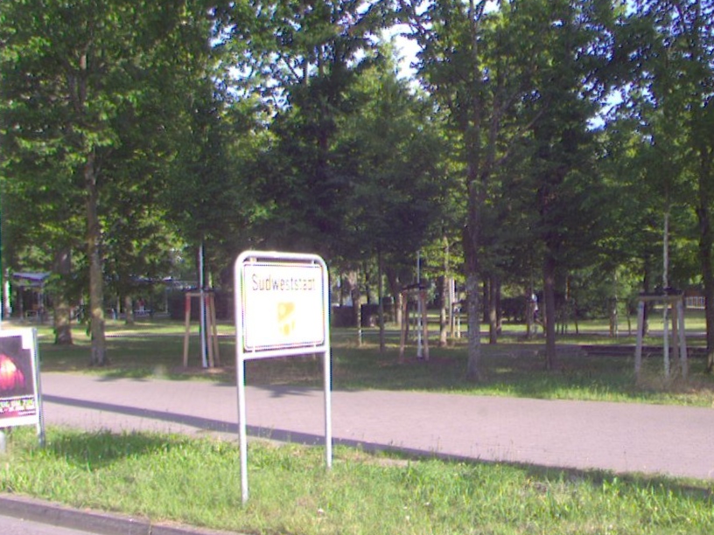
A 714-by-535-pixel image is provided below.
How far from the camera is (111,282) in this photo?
2186 centimetres

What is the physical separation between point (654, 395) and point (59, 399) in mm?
8094

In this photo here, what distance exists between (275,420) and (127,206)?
34.4 feet

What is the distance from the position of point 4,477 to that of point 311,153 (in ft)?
27.3

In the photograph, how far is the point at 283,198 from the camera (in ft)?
46.6

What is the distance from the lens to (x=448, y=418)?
941 centimetres

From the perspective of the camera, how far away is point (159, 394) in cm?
1251

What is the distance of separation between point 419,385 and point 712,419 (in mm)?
4802

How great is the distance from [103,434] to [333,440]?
7.73 ft

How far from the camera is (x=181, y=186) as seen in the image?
16.4 metres

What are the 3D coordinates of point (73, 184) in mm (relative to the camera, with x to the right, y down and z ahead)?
(-5937, -1664, 18770)

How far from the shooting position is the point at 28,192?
57.7 feet

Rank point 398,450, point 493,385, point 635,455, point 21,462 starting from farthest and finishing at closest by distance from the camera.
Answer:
1. point 493,385
2. point 21,462
3. point 398,450
4. point 635,455

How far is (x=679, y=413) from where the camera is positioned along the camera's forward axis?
9.14m

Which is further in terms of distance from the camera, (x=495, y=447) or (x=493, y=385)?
(x=493, y=385)

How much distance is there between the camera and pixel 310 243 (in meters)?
14.1

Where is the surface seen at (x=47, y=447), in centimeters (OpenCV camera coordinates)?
(-292, 165, 834)

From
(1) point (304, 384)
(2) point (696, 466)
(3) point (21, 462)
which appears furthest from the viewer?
(1) point (304, 384)

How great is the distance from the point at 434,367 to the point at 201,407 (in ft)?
19.4

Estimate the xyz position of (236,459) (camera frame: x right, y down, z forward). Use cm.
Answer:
(-102, 159, 741)

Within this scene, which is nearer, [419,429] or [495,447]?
[495,447]

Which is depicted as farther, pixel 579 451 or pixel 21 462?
pixel 21 462

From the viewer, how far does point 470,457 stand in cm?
723
